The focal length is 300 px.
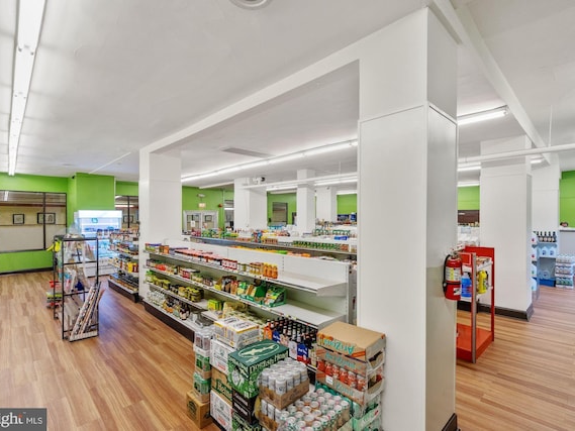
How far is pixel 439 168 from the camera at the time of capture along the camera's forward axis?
7.14 feet

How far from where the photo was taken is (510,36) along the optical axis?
2.65 meters

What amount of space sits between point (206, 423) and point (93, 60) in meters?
3.64

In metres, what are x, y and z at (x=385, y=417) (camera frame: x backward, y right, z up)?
(-2.22, 0.75, -1.53)

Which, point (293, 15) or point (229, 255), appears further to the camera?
point (229, 255)

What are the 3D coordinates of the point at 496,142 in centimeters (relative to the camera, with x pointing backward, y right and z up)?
(-534, 388, 135)

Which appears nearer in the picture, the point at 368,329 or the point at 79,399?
the point at 368,329

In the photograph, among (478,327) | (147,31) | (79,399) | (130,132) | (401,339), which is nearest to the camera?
(401,339)

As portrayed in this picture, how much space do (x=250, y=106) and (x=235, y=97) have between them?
0.26 metres

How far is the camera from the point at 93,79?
3.46 meters

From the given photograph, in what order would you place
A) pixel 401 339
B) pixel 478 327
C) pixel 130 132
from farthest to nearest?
1. pixel 130 132
2. pixel 478 327
3. pixel 401 339

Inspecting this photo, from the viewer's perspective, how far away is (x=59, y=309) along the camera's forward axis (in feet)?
18.9

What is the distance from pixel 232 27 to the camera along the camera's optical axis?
97.9 inches

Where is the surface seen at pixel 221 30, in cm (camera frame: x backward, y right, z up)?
(-252, -55, 155)

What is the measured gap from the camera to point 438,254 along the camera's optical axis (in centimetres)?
219

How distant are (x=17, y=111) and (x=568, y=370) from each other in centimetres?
794

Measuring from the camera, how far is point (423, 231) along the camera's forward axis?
2.03m

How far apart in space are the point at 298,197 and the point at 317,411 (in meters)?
9.00

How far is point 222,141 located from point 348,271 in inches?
172

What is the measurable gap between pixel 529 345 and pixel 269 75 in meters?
5.07

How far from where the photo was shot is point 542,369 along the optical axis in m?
3.46

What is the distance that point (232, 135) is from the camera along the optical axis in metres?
5.78

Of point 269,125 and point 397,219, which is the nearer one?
point 397,219
